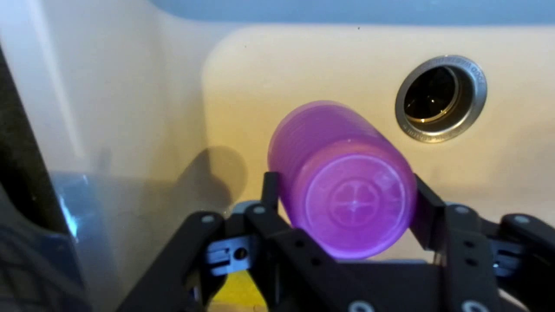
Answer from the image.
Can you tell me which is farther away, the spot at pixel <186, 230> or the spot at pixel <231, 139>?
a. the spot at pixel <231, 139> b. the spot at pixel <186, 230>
a
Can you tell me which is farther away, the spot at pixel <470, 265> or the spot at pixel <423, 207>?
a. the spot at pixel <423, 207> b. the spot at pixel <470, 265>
a
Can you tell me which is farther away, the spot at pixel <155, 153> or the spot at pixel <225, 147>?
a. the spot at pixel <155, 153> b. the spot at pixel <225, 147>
b
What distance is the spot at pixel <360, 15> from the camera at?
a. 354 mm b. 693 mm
a
